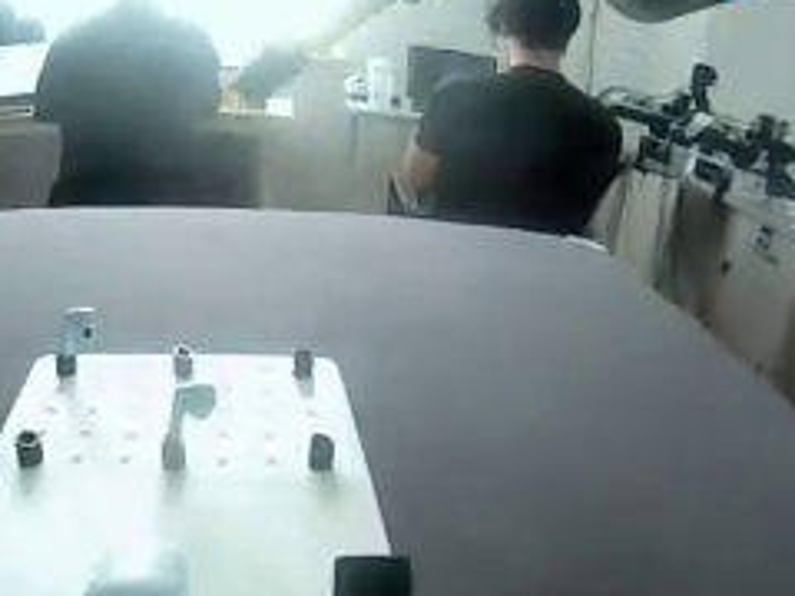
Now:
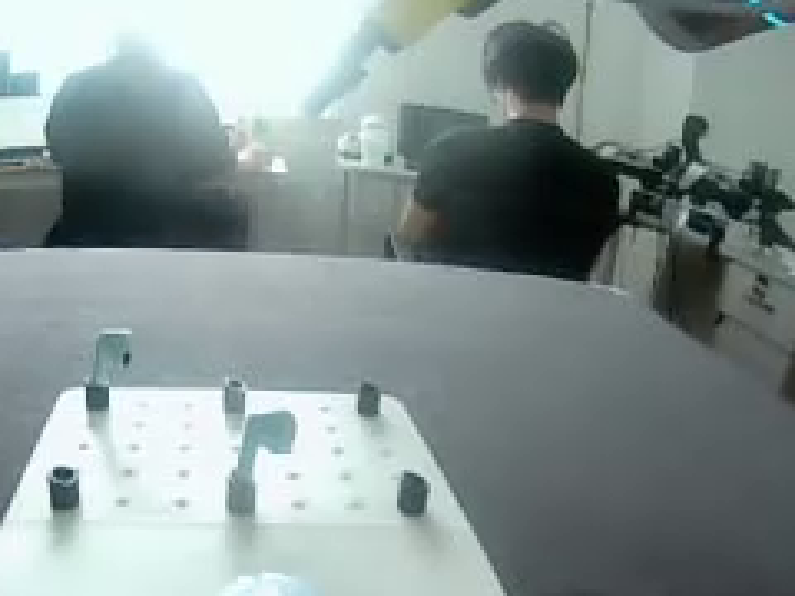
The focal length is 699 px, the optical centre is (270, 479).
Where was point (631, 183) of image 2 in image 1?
[638, 129]
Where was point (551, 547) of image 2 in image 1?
[447, 501]
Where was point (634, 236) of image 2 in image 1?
[642, 181]
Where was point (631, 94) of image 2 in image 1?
[642, 39]
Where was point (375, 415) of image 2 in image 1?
[308, 378]
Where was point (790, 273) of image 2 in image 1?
[794, 225]
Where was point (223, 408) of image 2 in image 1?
[173, 373]
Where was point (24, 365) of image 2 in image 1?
[9, 331]
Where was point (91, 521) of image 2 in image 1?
[50, 475]
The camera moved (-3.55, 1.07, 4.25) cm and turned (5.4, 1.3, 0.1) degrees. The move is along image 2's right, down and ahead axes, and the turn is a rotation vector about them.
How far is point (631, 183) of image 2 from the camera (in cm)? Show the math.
In image 1: (638, 129)
Lens distortion: too large to triangulate
Depth by eye ≈ 209.5 cm
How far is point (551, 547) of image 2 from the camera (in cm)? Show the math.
In image 1: (447, 501)
Lens distortion: too large to triangulate
Depth by eye ≈ 23.9 cm
